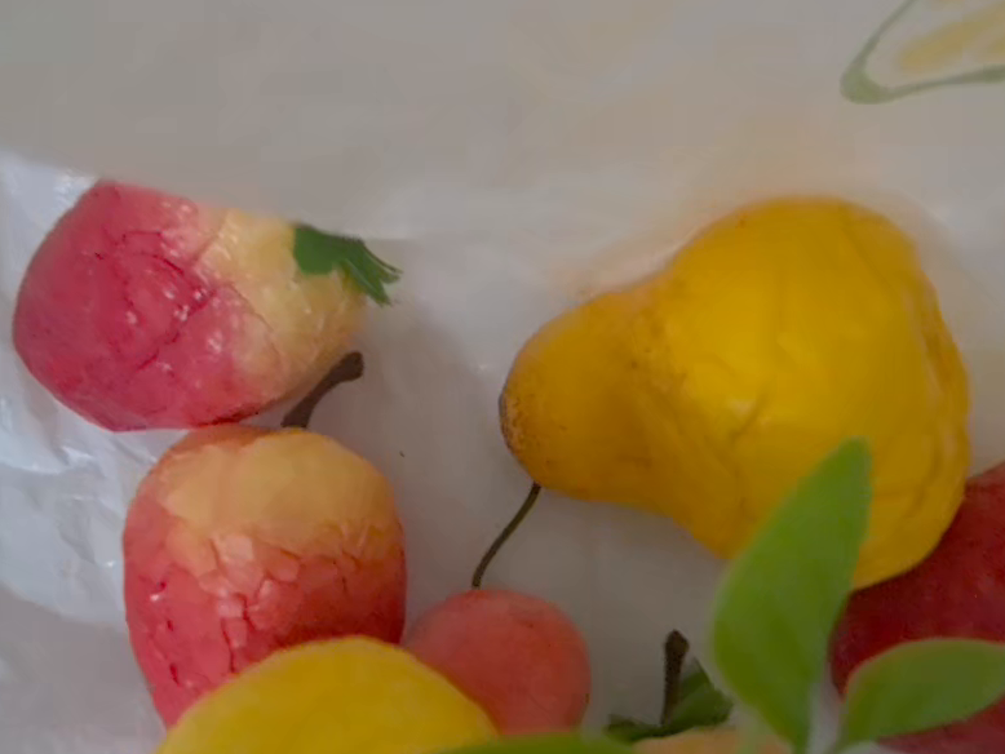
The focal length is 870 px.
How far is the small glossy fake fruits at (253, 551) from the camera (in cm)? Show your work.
Actual span ≈ 5.1 cm
Edges: (125, 599), (394, 500)
Span in pixels = sqrt((394 - 125)^2 + (599 - 500)^2) = 287 px
Depth = focal length * actual span / span in pixels = 870 * 5.1 / 287 = 15.5 cm
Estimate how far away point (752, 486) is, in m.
0.137
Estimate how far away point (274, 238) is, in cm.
16.5
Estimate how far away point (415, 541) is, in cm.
19.2
